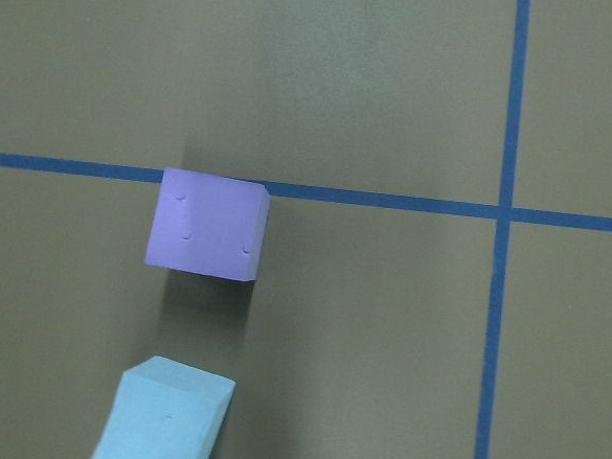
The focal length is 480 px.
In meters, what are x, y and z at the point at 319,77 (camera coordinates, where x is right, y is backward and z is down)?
(0.010, -0.368, -0.115)

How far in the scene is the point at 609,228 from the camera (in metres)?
0.358

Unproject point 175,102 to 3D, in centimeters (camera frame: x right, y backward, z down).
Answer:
(-9.9, -36.6, -9.6)

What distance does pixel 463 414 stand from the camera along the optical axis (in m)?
0.346

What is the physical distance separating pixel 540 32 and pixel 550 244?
0.538 ft

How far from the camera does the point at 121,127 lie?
36.5cm

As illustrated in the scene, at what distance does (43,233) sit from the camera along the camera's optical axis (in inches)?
14.07

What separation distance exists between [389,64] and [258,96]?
10.3 centimetres

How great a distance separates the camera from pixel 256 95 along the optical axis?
0.367 metres

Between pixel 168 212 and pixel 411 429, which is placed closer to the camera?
pixel 168 212

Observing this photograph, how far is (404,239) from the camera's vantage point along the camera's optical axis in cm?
35.7

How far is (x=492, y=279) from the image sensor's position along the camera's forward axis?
0.355 m

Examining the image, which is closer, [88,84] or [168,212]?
[168,212]

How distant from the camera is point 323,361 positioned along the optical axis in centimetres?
34.9

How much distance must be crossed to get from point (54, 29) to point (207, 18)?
117mm

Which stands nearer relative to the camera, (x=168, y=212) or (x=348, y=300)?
(x=168, y=212)

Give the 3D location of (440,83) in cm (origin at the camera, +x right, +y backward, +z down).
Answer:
(10.3, -36.8, -11.2)

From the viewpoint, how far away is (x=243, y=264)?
0.293m

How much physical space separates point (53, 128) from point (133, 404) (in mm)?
215

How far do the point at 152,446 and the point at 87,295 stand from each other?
12.8cm

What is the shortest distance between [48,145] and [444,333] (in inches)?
12.78
